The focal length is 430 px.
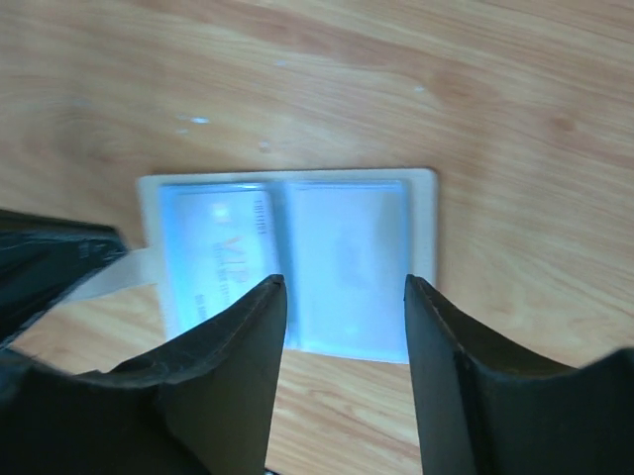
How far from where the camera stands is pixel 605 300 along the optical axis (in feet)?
0.620

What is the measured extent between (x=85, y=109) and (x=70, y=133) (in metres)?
0.019

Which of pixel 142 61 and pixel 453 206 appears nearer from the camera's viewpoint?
pixel 453 206

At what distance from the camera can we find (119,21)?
226mm

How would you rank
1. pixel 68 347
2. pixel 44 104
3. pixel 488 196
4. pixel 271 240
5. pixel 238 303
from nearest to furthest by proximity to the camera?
pixel 238 303, pixel 488 196, pixel 271 240, pixel 44 104, pixel 68 347

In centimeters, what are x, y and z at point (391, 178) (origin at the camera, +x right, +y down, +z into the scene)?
(3.7, -2.9, 20.4)

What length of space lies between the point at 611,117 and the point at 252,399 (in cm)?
17.7

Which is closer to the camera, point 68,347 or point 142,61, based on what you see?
point 142,61

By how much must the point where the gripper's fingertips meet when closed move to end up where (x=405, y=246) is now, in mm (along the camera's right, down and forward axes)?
(41, -12, 62)

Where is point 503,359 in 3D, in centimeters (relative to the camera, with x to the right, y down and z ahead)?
(3.4, 2.2, 7.4)

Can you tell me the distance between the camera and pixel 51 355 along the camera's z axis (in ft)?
1.060

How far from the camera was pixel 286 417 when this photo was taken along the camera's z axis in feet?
0.885

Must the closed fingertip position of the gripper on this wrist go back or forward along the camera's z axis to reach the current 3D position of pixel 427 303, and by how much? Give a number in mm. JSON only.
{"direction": "back", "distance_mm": 40}

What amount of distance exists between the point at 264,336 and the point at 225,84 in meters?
0.151

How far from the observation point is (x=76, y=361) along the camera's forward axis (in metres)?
0.316

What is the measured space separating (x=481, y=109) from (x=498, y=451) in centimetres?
15.8

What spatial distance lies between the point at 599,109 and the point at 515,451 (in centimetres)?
16.7

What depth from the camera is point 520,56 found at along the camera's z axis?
6.77 inches

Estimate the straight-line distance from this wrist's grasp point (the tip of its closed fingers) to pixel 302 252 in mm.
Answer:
76

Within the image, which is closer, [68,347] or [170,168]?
[170,168]

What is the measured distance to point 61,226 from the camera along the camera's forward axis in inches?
8.17

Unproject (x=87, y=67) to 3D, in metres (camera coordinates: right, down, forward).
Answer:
(-0.126, -0.094, 0.241)

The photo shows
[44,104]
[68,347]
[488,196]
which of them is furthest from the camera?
[68,347]

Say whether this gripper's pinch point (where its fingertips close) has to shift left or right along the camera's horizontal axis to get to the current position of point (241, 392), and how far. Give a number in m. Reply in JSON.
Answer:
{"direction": "left", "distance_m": 0.019}

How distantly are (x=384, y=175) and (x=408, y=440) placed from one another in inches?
6.18

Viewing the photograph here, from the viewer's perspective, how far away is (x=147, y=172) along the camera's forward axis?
24.8 cm

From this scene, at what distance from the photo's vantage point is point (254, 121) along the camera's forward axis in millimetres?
219
